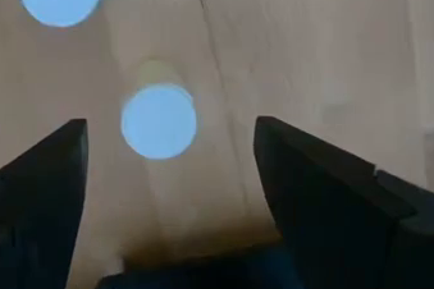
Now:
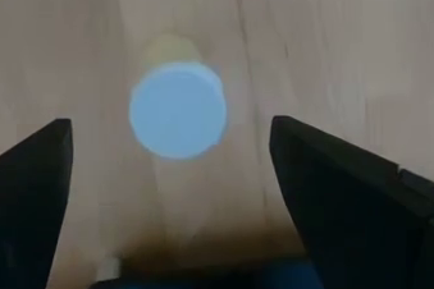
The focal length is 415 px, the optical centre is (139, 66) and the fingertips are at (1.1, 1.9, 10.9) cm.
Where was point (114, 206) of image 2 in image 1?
[115, 207]
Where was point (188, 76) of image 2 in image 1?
[166, 92]
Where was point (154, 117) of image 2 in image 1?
[142, 124]
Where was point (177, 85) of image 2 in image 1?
[158, 99]
